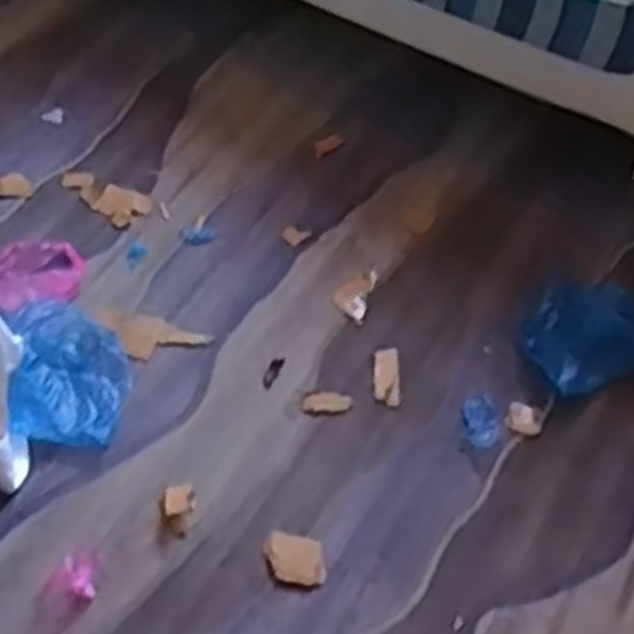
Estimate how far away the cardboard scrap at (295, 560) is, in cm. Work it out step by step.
Edges: (264, 558), (324, 558)
True size ≈ 8.0 cm
Size in pixels = 324 − 264 = 60 px
Focal length ≈ 960 px
Distance = focal length × true size ÷ size in pixels = 960 × 8.0 ÷ 60 = 128.0 cm
